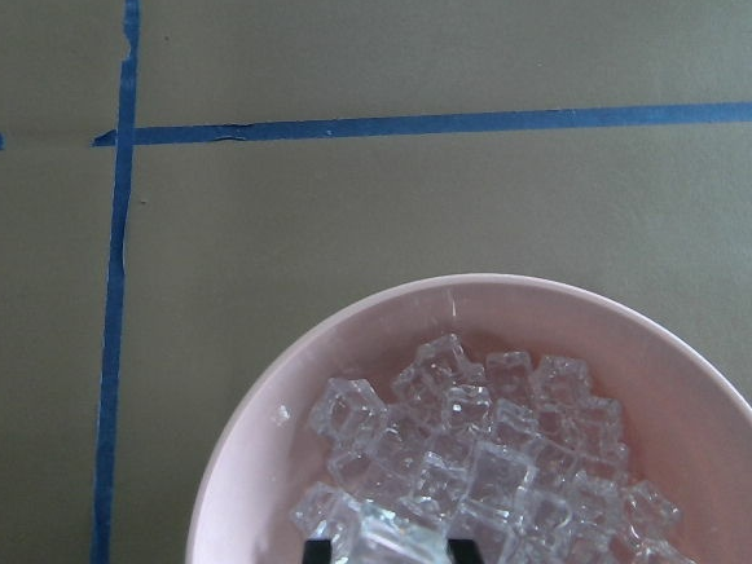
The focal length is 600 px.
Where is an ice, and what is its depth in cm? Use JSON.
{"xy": [351, 414], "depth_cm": 26.1}
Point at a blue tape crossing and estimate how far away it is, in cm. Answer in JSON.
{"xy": [114, 304], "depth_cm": 31.9}
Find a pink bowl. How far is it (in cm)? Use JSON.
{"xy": [687, 418], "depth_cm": 21.8}
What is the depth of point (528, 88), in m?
0.318
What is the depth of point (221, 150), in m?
0.328
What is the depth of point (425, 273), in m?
0.307
